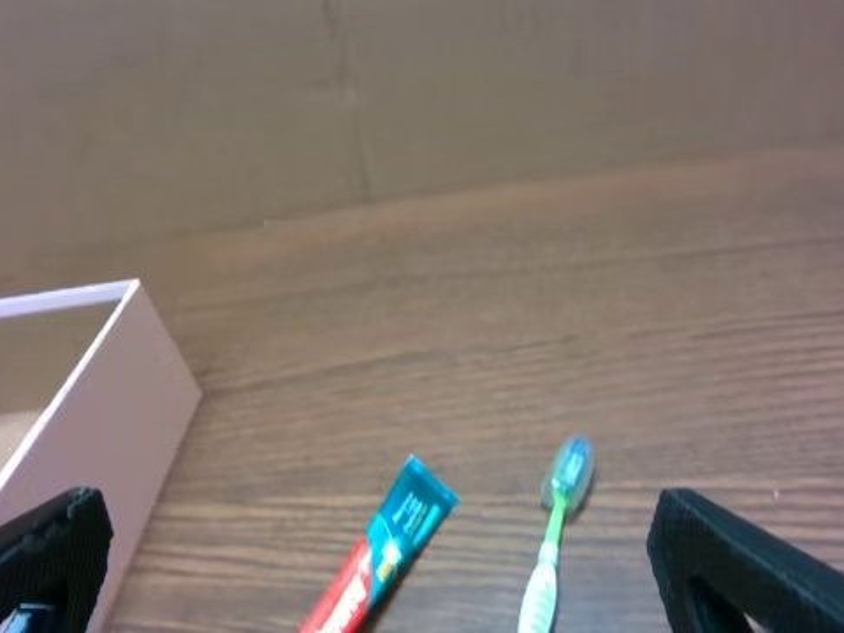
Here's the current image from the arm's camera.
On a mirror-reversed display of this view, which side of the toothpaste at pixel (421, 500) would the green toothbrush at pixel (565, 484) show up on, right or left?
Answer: left
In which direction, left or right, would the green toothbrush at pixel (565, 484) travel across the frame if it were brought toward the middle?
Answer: left
